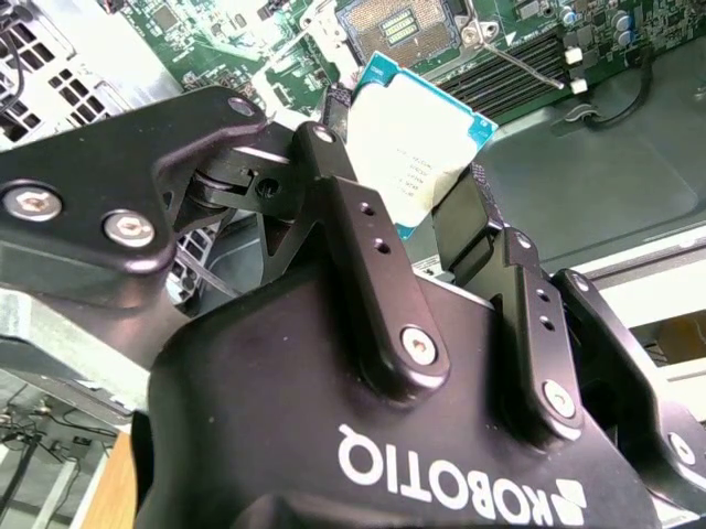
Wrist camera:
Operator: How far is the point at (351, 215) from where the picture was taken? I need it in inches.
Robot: That's 3.0 inches.
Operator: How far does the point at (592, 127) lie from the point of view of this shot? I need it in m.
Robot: It's 0.262 metres away.
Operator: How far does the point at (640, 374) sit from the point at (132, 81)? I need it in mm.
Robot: Straight line: 337 millimetres.
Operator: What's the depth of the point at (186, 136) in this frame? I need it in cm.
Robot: Close to 8.0 centimetres.
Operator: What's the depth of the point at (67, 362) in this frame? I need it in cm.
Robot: Roughly 6.2 centimetres from the viewpoint.
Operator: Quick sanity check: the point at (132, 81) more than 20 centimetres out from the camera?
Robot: Yep.
